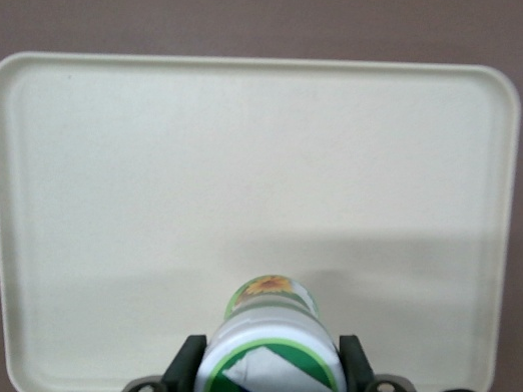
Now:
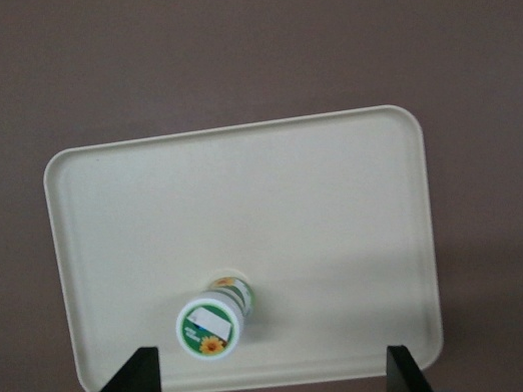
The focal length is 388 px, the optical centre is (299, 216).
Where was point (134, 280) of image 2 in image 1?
[102, 250]
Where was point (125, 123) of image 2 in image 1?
[116, 31]
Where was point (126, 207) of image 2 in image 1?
[103, 148]
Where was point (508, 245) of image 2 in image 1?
out of view
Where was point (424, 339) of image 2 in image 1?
[466, 372]
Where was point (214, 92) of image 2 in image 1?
[248, 9]
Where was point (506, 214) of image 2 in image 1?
out of view
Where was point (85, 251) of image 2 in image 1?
[37, 201]
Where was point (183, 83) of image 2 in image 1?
out of view
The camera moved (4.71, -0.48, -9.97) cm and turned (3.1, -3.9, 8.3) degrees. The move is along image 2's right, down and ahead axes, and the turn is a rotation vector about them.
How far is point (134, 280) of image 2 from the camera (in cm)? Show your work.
Match in image 1: (102, 250)
Lens distortion: small
With the camera's turn undone = (102, 250) rotated by (-3.1, 3.9, -8.3) degrees = (141, 295)
Shift in y = 295 - 280 = 15 px
Pixels from centre = 295 - 216 = 79 px
Depth = (focal length * move down - pixels from centre * move ahead) / shift = (388 * (-0.48) - 79 * (-9.97)) / 15 = (-186.24 - (-787.63)) / 15 = 601.39 / 15 = 40.1 cm
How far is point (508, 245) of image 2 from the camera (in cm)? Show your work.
Match in image 1: out of view, so can't triangulate
Depth by eye ~ 38.7 cm
